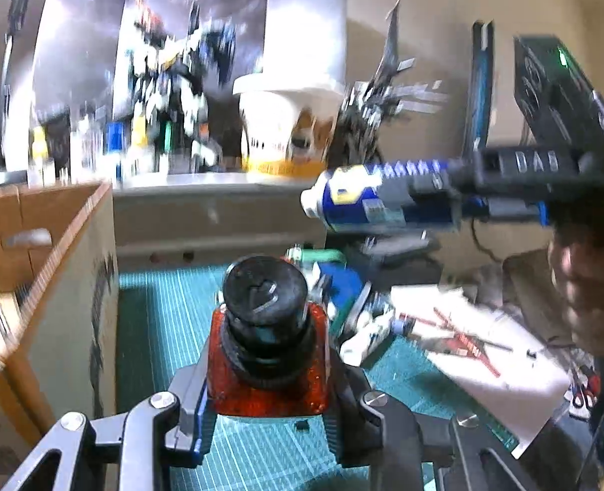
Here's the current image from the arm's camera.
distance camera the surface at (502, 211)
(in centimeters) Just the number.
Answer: 18.8
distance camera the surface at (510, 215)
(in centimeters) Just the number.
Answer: 18.9
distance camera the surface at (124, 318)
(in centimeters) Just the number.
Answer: 31.3
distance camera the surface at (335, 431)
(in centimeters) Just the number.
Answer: 7.1
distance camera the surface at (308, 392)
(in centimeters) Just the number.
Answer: 8.1
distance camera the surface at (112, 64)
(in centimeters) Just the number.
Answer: 40.2
